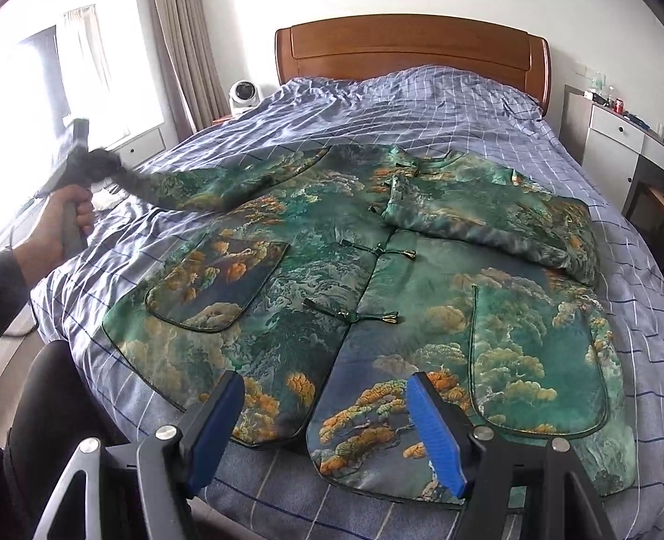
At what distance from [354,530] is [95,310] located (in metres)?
0.443

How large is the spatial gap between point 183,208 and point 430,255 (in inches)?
16.36

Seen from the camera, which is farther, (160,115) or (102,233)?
(160,115)

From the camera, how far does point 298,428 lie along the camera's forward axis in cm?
17.7

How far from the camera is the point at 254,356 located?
8.81 inches

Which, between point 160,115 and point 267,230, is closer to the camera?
point 267,230

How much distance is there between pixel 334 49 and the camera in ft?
5.067

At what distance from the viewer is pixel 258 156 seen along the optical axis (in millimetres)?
637

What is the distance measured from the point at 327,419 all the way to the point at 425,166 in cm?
49.9

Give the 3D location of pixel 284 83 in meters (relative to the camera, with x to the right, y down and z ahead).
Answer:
(-0.341, -1.427, 1.833)

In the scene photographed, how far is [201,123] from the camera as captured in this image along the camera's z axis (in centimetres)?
213.8

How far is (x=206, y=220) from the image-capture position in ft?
1.492

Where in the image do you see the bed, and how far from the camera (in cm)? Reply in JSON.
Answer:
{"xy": [422, 114], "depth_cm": 105.4}

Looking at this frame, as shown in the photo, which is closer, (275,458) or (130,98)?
(275,458)

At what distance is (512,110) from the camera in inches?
40.75

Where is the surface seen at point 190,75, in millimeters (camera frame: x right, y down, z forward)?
(-1183, -1719, 1845)

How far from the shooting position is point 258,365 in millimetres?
217

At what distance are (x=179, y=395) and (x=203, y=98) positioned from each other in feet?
8.706
